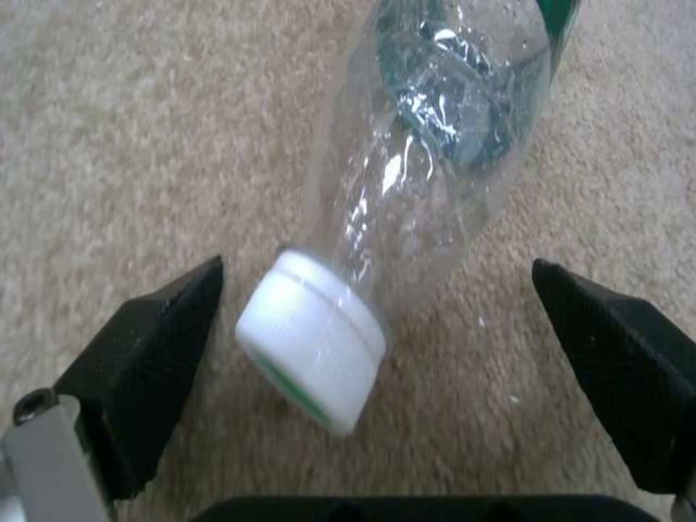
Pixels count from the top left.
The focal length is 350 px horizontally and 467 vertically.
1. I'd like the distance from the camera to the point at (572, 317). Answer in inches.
~4.0 in
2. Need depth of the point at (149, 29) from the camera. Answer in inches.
~6.2 in
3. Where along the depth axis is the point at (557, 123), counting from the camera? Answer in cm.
~16.7 cm
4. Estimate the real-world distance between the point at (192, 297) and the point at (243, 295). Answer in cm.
~2.5 cm
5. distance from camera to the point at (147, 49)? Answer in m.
~0.153 m
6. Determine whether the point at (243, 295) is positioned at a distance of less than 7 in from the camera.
yes
